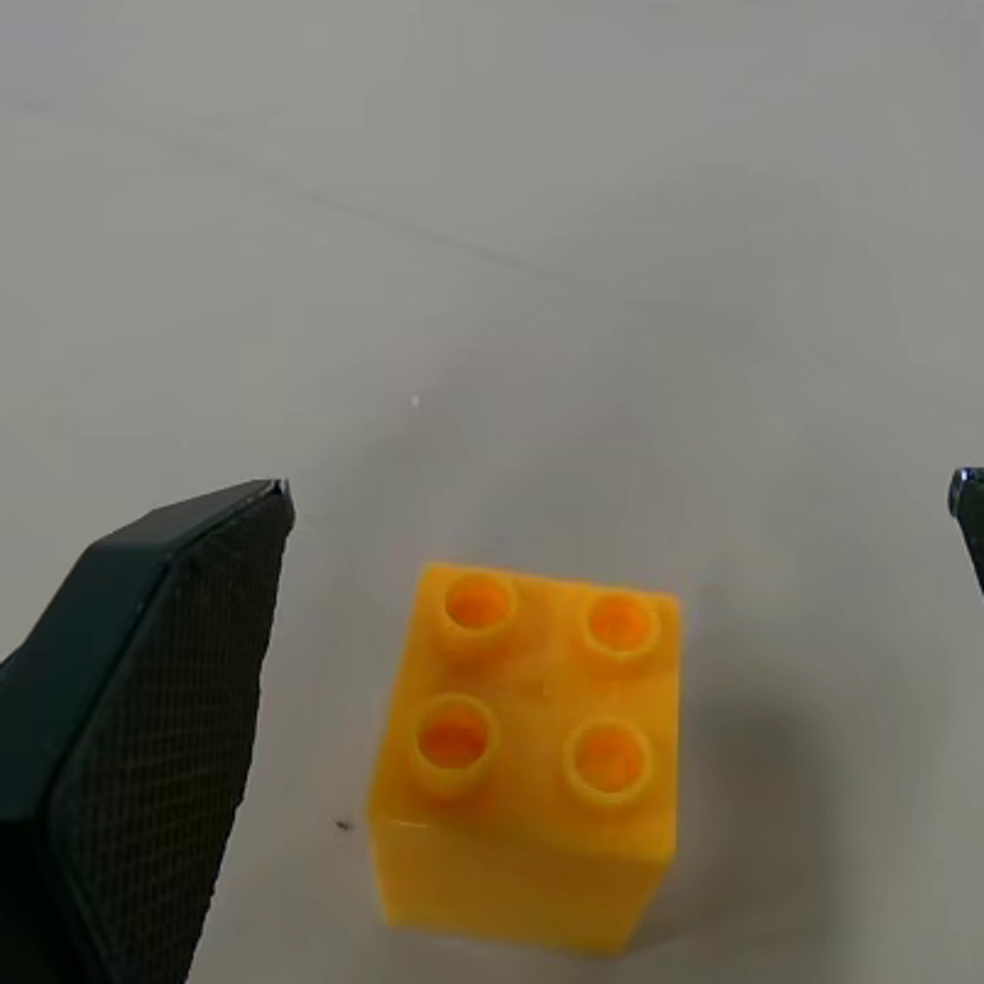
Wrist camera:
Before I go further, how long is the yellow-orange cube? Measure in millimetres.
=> 47
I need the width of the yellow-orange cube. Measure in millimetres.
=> 34
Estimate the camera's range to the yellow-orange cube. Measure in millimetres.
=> 109
